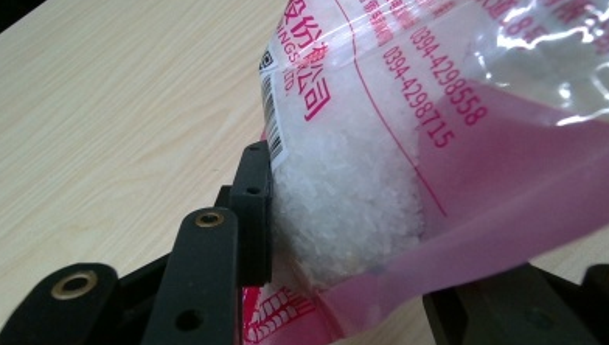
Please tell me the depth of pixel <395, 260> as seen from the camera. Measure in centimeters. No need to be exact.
Roughly 6 centimeters.

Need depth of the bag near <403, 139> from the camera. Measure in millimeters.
66 millimeters.

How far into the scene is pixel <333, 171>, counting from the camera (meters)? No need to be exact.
Estimated at 0.07 meters.

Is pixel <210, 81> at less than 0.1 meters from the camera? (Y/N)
N

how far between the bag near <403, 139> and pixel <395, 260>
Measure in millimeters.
Somewhere around 23 millimeters.

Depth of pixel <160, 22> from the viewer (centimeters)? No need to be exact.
29 centimeters, roughly.

